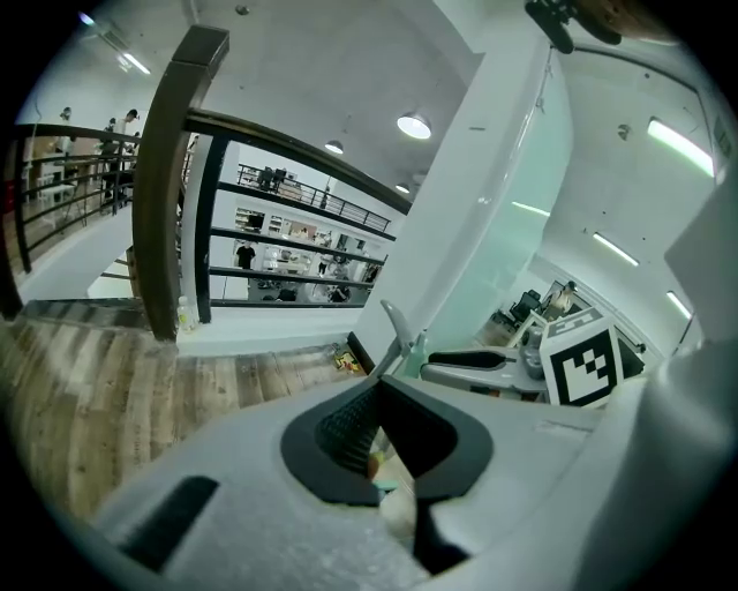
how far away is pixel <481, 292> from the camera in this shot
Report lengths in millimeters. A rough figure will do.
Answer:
923 mm
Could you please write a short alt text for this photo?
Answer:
Fisheye view past a gripper towards a railing on the upper floor of a bright, open workspace.
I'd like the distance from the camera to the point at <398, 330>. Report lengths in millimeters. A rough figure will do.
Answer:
244 mm
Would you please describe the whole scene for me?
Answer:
A wide fisheye view looks over a pale gripper with dark pads, with a black-and-white marker cube to the right. Beyond it are a wood-look floor, a dark railing and a white pillar beside a glass panel. Further off, people can be seen in a bright, multi-level indoor space with ceiling lights.
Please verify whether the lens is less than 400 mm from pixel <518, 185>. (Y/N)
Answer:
N
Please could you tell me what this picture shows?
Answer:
It shows a gripper seen close up through a fisheye lens, in a bright indoor space with railings, a wood-look floor and people in the background.
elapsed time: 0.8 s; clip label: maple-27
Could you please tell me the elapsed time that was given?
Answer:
0.8 s
